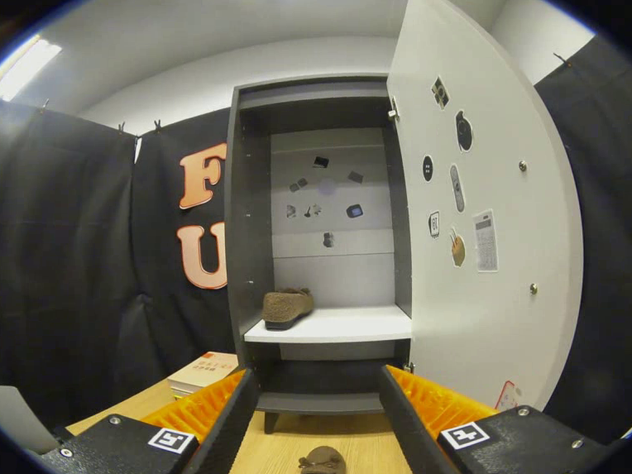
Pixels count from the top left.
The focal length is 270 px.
Operator: The spot at (176, 307) and the spot at (381, 215): which one is nearer to the camera? Tell me briefly.
Robot: The spot at (381, 215) is nearer.
Operator: Guess how far the shoe cabinet at (249, 200) is from the lens. Tell me briefly.
Robot: 0.591 m or so.
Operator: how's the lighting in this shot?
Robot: it's fairly bright indoor light, with a lit ceiling lamp at the upper left.
Operator: Tell me the distance from the camera to the white shelf at (348, 326). Tell me briefly.
Robot: 0.498 m.
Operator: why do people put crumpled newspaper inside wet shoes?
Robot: it soaks up moisture and helps the shoes keep their shape while they dry.
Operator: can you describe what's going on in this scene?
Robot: a tall dark cabinet stands open with a brown shoe on its white shelf, and stickers decorate the door and the back panel. dark curtains hang around it with big orange letters on one side, and two gripper fingers with orange pads reach in from the bottom. there's also a stack of books on the left and another brown item at the bottom.
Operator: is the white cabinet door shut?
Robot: no, it's open
Operator: Compare the depth of the spot at (138, 192) and the spot at (272, 347); which is closer to the camera? Tell me briefly.
Robot: Closer: the spot at (272, 347)
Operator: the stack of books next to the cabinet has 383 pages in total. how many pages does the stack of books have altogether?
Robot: 383 pages
